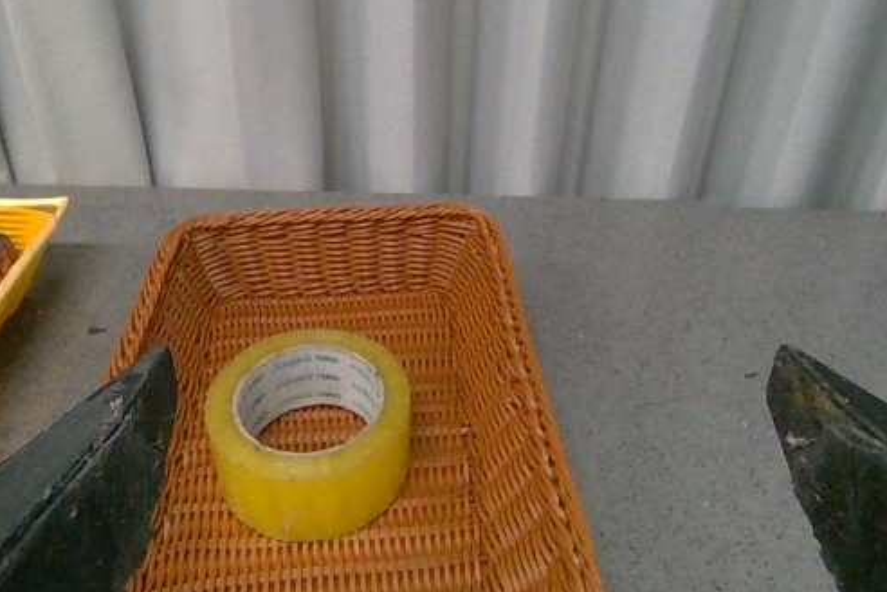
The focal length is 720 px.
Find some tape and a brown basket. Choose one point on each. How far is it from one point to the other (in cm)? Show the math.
Tape: pixel (316, 495), depth ≈ 35.1 cm
Brown basket: pixel (480, 544), depth ≈ 37.5 cm
Gap across the image ≈ 9.1 cm
Depth gap = 37.5 − 35.1 = 2.4 cm
Straight-line distance = √(gap across the image² + depth gap²) = √(9.1² + 2.4²) = 9.4 cm
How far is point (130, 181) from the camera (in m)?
0.736
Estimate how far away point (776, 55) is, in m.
0.645
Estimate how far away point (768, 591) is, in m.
0.361
